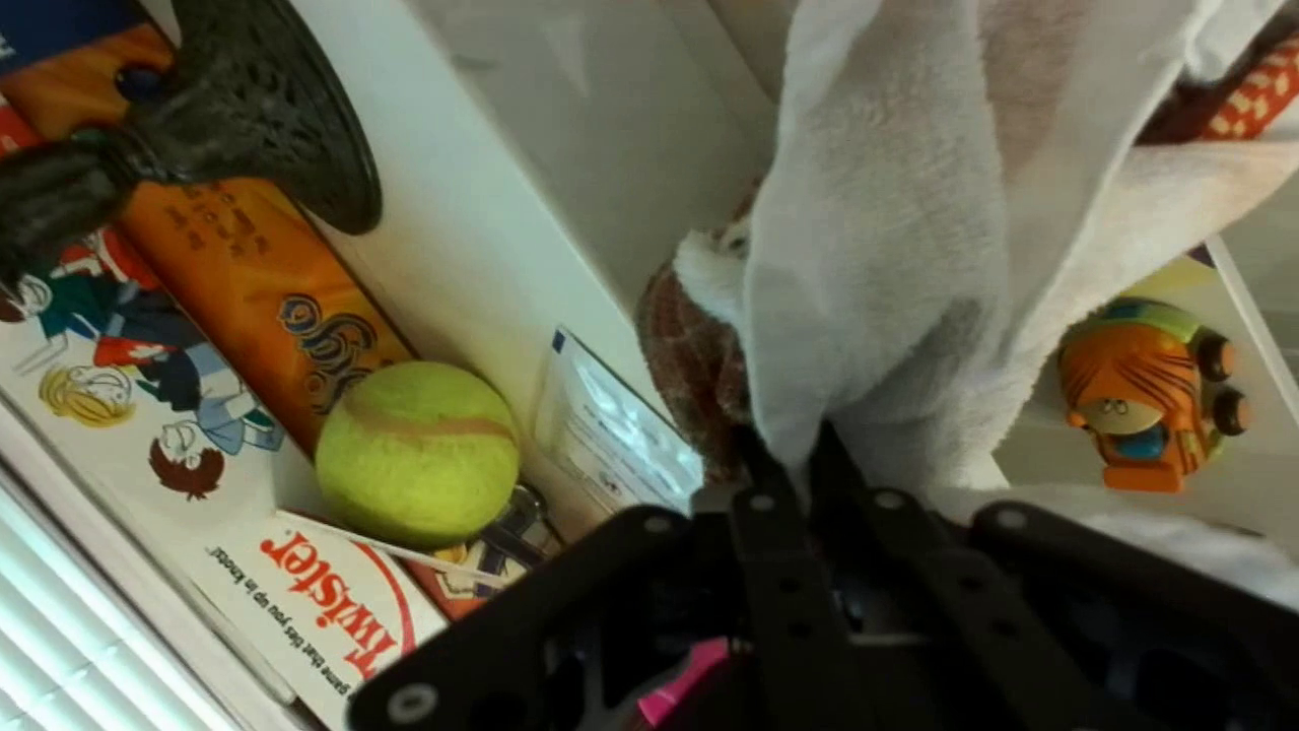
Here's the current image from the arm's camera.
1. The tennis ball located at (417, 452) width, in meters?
0.062 m
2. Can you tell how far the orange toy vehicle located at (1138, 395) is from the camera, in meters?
0.461 m
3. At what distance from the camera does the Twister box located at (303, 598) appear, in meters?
0.246 m
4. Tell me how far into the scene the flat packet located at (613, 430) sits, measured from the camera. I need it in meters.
0.203 m
